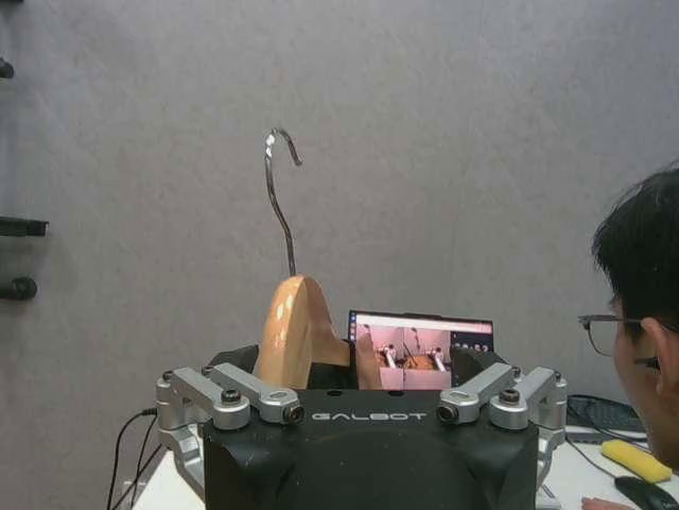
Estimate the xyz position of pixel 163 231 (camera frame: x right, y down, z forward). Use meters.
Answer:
(-0.437, -0.067, 1.057)

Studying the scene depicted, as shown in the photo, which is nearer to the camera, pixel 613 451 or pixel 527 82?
pixel 613 451

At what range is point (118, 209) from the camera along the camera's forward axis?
1.045m

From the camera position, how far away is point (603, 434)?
3.224ft

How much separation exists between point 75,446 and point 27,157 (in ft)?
2.475

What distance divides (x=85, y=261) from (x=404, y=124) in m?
0.888

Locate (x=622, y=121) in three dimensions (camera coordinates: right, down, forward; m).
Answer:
(0.769, -0.365, 1.108)

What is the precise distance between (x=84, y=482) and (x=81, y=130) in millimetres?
921

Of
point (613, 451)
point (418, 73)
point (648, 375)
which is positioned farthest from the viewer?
point (418, 73)

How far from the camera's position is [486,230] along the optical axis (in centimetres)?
111.1

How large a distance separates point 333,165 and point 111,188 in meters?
0.562

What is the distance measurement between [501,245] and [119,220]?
3.273 ft

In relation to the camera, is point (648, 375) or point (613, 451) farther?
point (613, 451)

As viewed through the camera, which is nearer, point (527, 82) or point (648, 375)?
point (648, 375)

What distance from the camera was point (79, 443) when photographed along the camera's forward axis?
108.8 centimetres

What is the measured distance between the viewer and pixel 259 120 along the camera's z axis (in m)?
1.048

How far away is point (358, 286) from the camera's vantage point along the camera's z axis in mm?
1102

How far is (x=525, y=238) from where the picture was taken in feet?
3.675

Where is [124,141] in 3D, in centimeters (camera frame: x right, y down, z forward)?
(-52.7, -28.9, 103.2)

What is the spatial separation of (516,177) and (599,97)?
12.20 inches

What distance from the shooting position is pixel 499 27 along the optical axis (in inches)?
41.93

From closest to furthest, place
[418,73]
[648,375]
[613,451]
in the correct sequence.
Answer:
1. [648,375]
2. [613,451]
3. [418,73]

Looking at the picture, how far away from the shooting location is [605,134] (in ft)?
3.636
